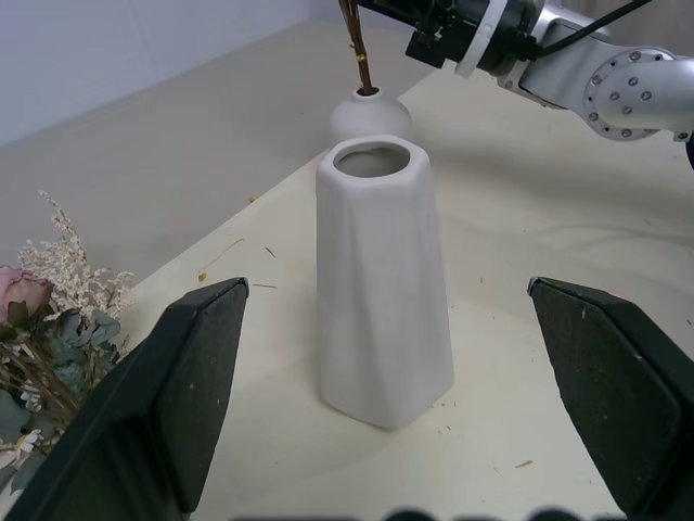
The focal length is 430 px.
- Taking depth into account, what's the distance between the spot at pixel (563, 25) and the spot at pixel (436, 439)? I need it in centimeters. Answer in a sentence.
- From the spot at pixel (563, 25) to the spot at pixel (436, 439) it is 27.3 cm.
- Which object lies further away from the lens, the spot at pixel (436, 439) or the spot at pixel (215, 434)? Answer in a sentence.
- Looking at the spot at pixel (436, 439) and the spot at pixel (215, 434), the one further back is the spot at pixel (436, 439).
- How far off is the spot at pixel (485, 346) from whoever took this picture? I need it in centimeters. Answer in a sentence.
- The range from the camera to the spot at pixel (485, 346) is 26.5 cm.
